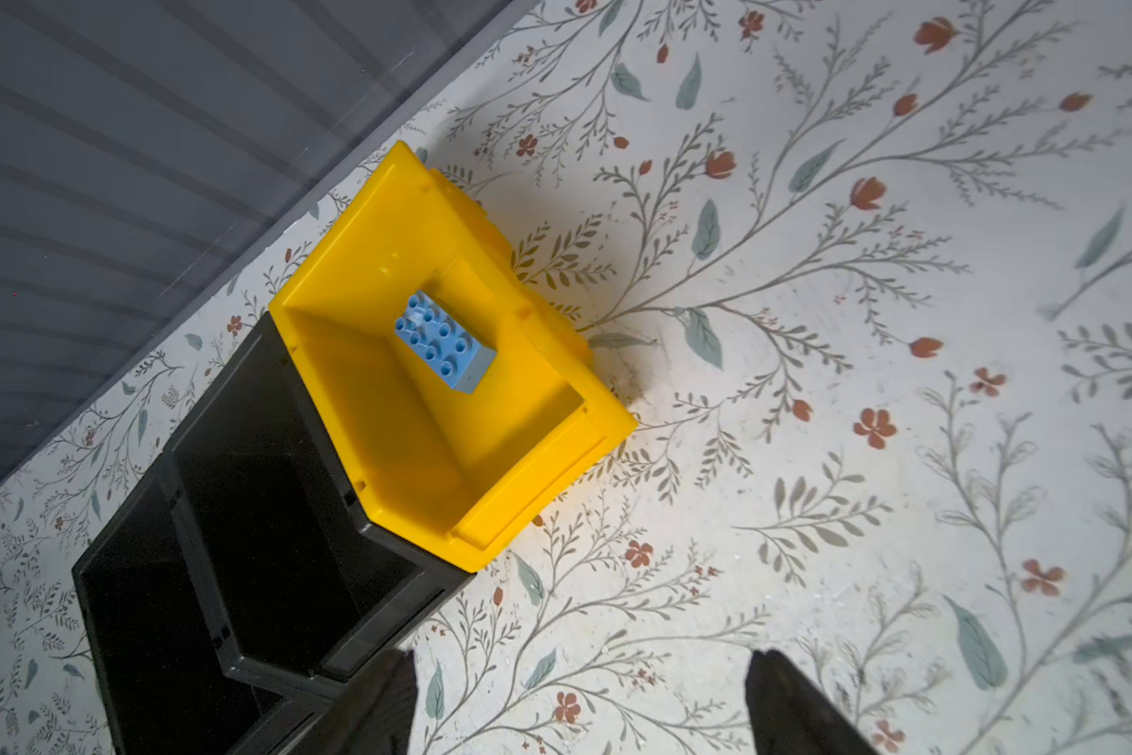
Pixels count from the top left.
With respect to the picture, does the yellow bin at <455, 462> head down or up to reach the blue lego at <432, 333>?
Up
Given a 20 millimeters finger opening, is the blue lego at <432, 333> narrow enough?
No
